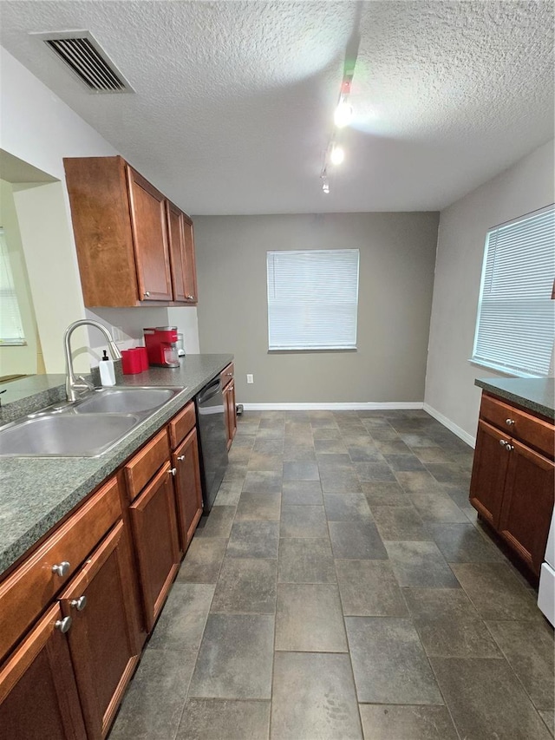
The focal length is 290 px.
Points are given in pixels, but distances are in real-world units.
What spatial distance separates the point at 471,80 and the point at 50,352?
2.72 meters

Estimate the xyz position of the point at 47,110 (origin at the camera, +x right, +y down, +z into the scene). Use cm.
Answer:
(-119, -134, 151)

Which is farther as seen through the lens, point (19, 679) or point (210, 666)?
point (210, 666)

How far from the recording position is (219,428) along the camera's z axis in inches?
89.9

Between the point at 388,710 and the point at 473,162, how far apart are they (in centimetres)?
334

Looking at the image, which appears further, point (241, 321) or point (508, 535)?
point (241, 321)

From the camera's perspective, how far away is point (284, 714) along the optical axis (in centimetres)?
102

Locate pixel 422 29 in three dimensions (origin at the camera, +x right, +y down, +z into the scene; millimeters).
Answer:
(597, -1398, 1203)

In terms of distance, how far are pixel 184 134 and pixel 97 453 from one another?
202 cm

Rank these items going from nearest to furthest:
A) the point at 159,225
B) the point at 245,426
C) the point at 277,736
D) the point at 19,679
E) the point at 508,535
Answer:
the point at 19,679 → the point at 277,736 → the point at 508,535 → the point at 159,225 → the point at 245,426

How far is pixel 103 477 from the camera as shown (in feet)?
2.96

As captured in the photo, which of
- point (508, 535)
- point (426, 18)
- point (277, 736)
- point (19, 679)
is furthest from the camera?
point (508, 535)

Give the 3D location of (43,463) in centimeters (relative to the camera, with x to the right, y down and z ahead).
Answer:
(-74, 30, 93)

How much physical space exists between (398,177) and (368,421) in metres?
2.56

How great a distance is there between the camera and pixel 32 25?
1156 mm

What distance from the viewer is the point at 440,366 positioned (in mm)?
3539

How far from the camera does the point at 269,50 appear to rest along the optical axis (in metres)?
1.29

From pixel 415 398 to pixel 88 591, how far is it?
397 cm

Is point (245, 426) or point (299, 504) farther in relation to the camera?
point (245, 426)

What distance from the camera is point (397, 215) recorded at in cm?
353

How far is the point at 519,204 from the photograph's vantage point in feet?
7.71

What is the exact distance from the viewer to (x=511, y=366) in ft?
8.16

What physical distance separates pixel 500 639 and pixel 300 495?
1.27 metres
